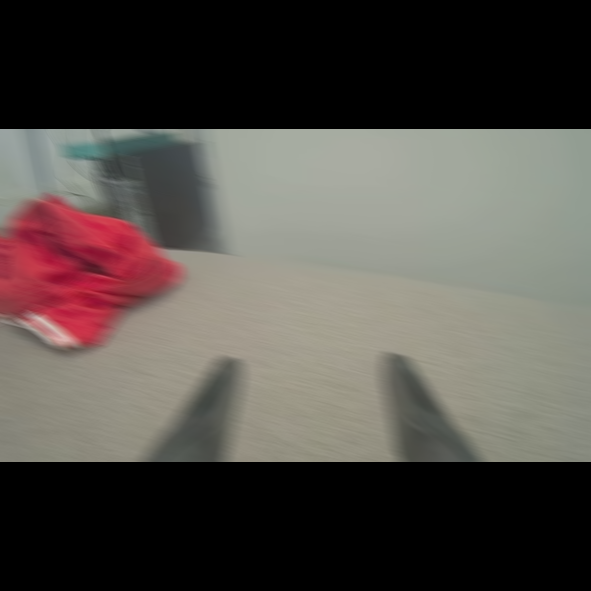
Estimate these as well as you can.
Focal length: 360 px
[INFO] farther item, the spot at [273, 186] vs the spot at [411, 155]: spot at [273, 186]
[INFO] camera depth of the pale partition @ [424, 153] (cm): 66
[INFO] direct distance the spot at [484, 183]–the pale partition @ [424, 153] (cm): 12
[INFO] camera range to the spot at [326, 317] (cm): 34
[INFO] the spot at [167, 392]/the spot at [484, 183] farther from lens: spot at [484, 183]
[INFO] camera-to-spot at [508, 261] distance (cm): 65
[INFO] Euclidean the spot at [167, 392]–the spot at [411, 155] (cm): 60
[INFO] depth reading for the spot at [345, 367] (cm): 27
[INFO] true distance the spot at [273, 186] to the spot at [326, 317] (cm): 58
